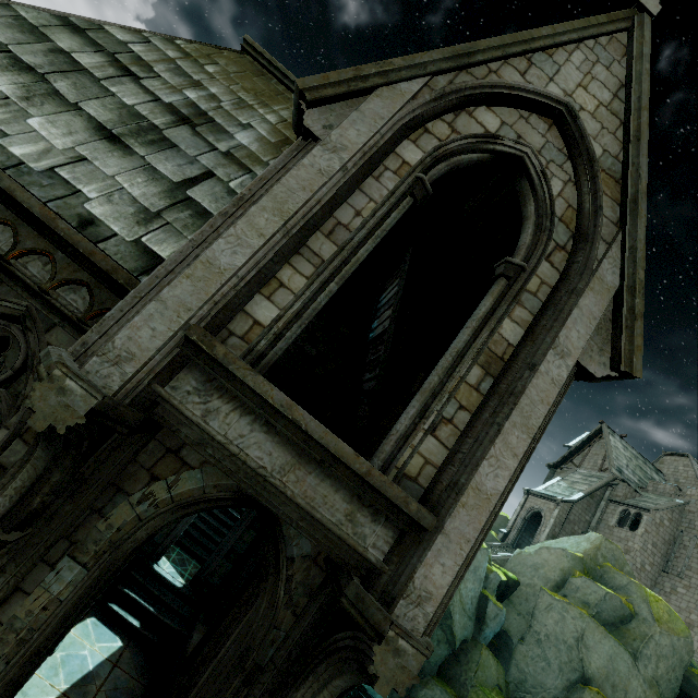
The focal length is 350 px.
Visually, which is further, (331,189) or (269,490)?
(331,189)

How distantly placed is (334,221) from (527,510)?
37.8 metres

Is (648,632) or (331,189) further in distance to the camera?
(648,632)

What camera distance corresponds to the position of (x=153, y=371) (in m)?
3.37

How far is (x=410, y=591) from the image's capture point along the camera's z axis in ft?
11.1

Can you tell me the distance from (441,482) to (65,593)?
4.36 m

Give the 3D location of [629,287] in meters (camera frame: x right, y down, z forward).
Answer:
(3.68, -0.81, 4.57)

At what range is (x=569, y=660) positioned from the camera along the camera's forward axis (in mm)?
16625

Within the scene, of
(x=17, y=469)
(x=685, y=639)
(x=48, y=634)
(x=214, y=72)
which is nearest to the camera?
(x=17, y=469)

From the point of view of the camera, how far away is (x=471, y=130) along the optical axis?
4.87 meters

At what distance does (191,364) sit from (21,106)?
4732mm

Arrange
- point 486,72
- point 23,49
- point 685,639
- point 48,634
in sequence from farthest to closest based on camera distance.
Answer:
point 685,639 > point 23,49 > point 486,72 > point 48,634

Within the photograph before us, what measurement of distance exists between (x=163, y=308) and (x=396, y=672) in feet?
13.1

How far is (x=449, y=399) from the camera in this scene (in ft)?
13.3

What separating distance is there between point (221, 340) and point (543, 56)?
6164 millimetres

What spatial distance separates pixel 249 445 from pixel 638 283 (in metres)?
5.23

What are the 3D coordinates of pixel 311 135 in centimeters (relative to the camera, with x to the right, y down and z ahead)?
(-46, -258, 423)

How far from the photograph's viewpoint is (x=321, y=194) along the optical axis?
13.1ft

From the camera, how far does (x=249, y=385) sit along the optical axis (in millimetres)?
3465

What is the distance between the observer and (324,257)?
4066 millimetres

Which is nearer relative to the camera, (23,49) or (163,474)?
(163,474)

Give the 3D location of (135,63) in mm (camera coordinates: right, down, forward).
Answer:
(-3852, -5152, 6305)

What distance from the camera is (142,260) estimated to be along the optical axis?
4.52m
